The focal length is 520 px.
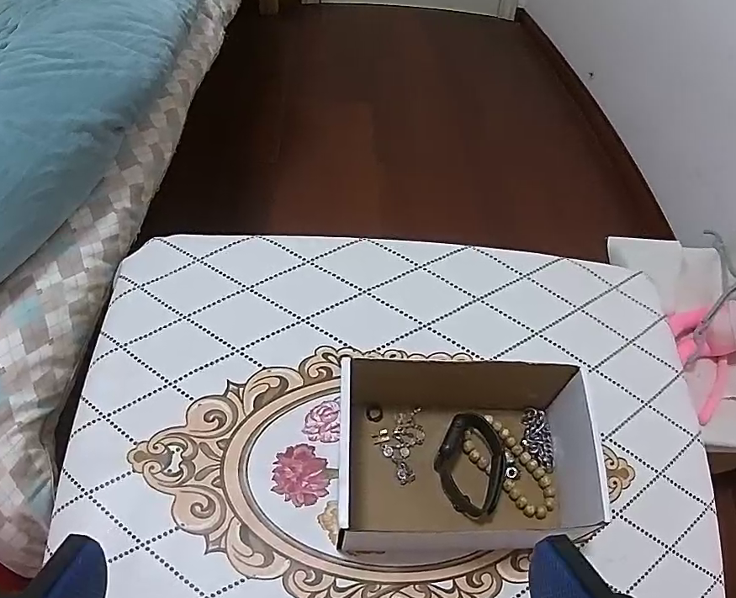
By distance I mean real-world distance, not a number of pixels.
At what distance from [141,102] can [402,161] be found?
84.5 cm

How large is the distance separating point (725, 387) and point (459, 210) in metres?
0.709

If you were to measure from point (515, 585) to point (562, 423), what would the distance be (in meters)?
0.129

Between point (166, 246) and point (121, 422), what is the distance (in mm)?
193

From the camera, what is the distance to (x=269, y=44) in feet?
5.599

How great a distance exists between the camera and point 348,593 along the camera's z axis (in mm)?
311

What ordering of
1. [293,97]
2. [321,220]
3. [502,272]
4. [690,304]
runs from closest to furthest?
[502,272], [690,304], [321,220], [293,97]

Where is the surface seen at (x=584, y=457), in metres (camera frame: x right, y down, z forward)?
(0.156, 0.106, 0.332)

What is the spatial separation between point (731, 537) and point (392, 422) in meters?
0.870

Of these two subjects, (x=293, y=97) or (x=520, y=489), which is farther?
(x=293, y=97)

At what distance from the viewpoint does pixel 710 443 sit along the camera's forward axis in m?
0.666

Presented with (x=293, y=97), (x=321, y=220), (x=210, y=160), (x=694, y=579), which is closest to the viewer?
(x=694, y=579)

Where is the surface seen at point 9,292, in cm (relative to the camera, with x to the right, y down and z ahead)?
(-33.8, -2.0, 40.7)

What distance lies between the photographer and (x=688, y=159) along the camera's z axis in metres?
1.042

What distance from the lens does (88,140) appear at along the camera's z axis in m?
0.462

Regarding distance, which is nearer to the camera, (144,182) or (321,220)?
(144,182)

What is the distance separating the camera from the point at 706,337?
77.7cm

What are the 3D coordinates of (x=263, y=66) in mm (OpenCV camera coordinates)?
(-326, -794, 1592)

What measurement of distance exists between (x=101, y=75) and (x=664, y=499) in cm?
70.4

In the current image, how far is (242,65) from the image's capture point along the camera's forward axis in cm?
159.8

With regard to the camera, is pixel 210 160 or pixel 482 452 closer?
pixel 482 452

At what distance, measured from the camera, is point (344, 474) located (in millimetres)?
294

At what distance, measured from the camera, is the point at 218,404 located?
39.1 cm
